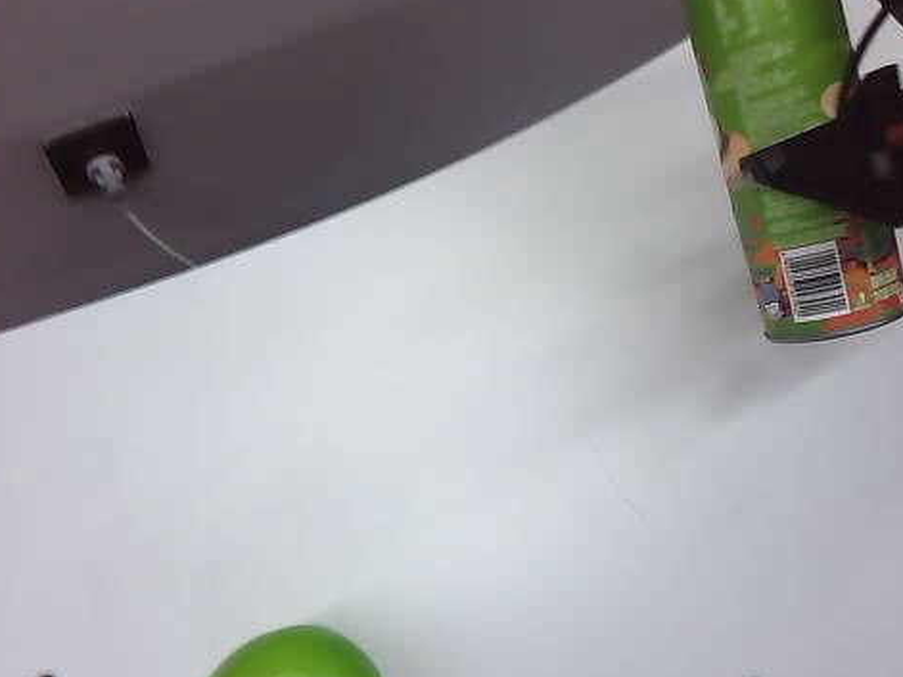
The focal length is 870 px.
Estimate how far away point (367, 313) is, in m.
0.49
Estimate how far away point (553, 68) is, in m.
1.20
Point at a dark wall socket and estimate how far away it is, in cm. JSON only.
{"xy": [96, 150], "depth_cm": 87.6}
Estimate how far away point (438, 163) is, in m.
1.25
